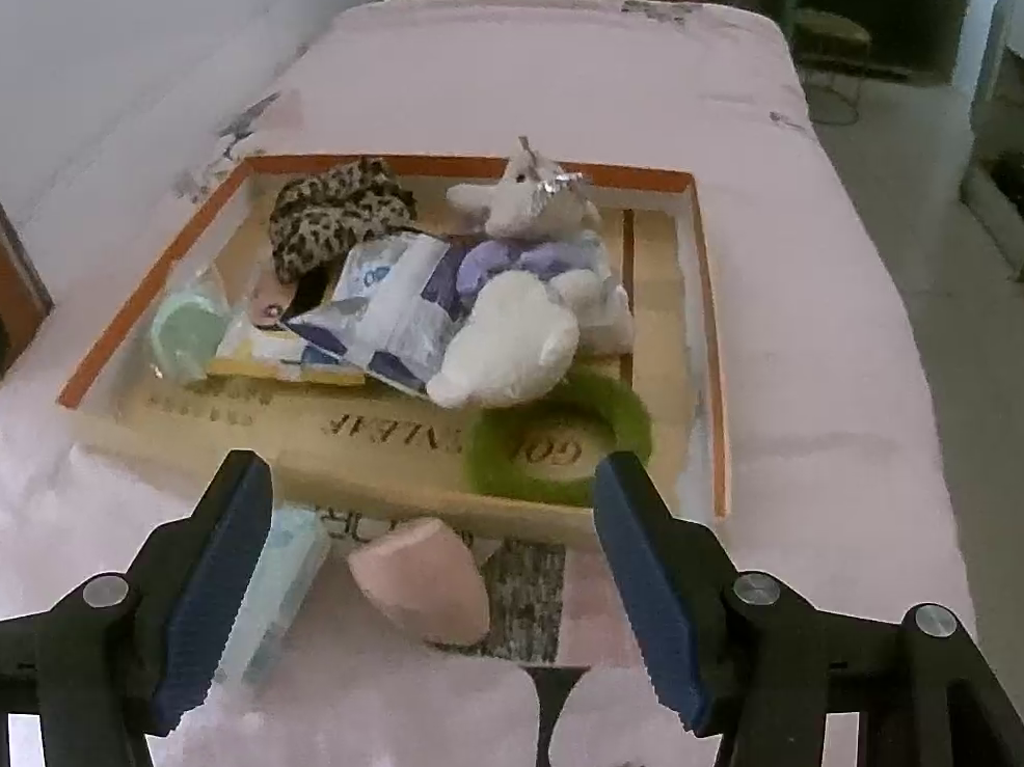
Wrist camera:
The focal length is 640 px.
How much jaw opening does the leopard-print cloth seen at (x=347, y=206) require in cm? Approx. 7.6cm.
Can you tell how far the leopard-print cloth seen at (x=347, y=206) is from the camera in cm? Approx. 34.2cm.
